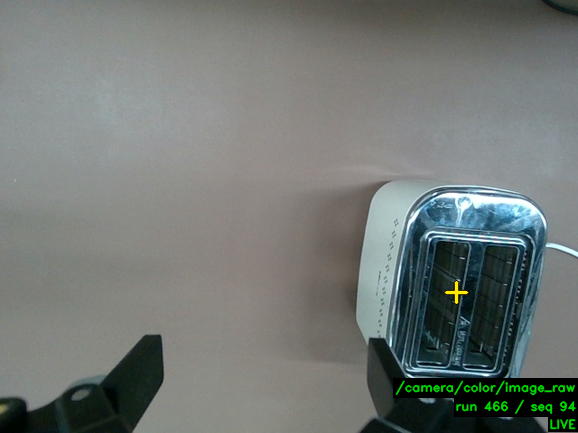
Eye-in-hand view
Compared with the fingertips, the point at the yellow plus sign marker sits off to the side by 18.6 cm right.
